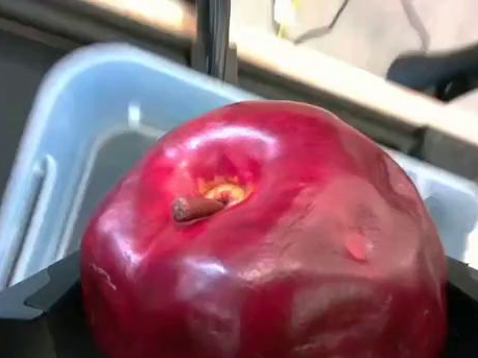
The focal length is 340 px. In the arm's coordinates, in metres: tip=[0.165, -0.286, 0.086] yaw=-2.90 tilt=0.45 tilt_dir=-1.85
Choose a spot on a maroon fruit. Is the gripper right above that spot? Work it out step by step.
Maroon fruit: at (264, 240)
Where the gripper would land: (256, 246)
Gap right in the image ≈ -0.016 m (as if seen from straight overhead; perspective puts the point's pixel right of the landing spot)
Gap up in the image ≈ 0.008 m
Image right, in the arm's axes = (cos(yaw), sin(yaw)) = (cos(-2.90), sin(-2.90)) = (-0.971, -0.239)
Image up, in the arm's axes = (-sin(yaw), cos(yaw)) = (0.239, -0.971)
Move = gap right × image right + gap up × image up = -0.016 × (-0.971, -0.239) + 0.008 × (0.239, -0.971) = (0.017, -0.004) m
Target = tip + move = (0.165, -0.286) + (0.017, -0.004) = (0.182, -0.290) m
Length of the move = √(0.017² + (-0.004)²) = 0.017 m
Lined up (within 0.02 m)? 0.017 < 0.02, so yes
